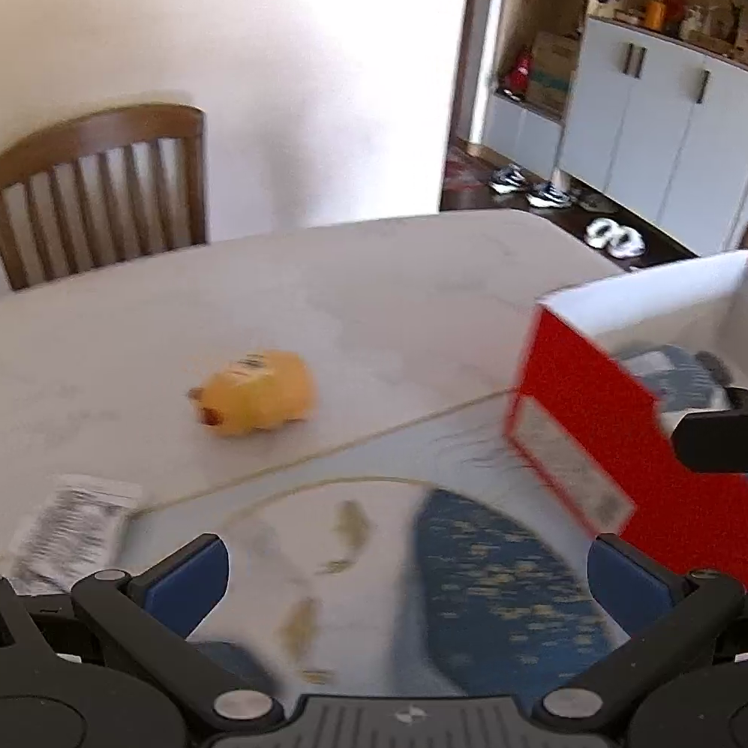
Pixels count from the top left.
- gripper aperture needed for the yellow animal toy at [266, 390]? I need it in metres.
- The physical width of the yellow animal toy at [266, 390] comes out to 0.047 metres.
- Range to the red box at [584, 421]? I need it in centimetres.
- The distance from the camera to the red box at [584, 421] is 29.8 centimetres.
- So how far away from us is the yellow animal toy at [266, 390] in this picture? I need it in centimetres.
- The yellow animal toy at [266, 390] sits 33.2 centimetres from the camera.
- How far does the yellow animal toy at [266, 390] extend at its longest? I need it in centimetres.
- Along its longest axis, the yellow animal toy at [266, 390] measures 7.5 centimetres.
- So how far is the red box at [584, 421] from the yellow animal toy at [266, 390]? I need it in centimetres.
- The direct distance between the red box at [584, 421] and the yellow animal toy at [266, 390] works out to 18.5 centimetres.
